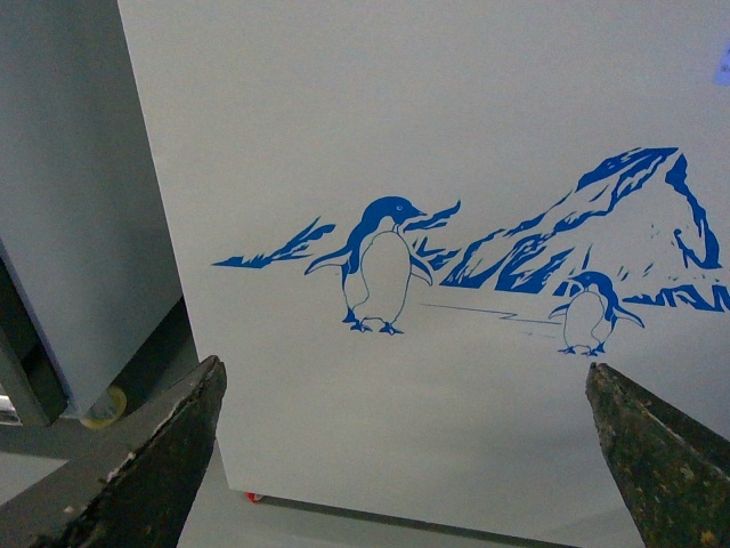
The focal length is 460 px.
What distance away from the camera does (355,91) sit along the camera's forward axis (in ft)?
1.00

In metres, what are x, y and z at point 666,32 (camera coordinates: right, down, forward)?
(0.174, -0.143, 0.260)

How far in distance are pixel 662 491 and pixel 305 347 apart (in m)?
0.37

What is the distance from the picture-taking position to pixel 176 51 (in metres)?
0.31

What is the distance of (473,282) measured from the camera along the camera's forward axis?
0.36 metres

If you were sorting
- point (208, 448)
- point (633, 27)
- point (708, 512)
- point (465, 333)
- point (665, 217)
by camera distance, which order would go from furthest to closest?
point (465, 333) → point (665, 217) → point (633, 27) → point (208, 448) → point (708, 512)

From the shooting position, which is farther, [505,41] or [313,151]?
[313,151]

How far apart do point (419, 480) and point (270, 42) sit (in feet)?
1.48

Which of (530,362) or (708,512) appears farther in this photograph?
(530,362)

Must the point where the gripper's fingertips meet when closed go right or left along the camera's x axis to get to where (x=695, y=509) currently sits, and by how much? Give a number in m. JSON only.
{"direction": "right", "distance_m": 0.043}

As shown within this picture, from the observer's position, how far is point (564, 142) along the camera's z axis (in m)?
0.30

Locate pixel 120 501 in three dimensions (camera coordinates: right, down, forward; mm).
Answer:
(-35, 31, 64)

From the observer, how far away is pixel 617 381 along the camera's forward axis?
8.9cm

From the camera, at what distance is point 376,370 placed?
428 mm

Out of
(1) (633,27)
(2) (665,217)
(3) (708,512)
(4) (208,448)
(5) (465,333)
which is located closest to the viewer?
(3) (708,512)

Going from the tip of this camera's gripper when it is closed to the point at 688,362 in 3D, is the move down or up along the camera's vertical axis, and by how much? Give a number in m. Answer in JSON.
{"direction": "down", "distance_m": 0.047}

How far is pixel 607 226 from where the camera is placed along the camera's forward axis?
324 mm

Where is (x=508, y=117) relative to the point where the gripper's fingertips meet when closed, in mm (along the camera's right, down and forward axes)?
(85, -128, 195)

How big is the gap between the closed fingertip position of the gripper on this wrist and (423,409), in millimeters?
362

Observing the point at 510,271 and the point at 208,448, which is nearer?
the point at 208,448

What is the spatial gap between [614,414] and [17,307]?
61.7 centimetres

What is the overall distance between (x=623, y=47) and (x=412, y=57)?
125mm

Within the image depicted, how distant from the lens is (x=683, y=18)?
10.06 inches

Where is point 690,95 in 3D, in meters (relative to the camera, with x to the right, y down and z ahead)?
(0.198, -0.112, 0.274)

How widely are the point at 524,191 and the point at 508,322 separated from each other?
0.12 meters

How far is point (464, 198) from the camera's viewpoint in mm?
328

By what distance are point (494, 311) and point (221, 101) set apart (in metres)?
0.26
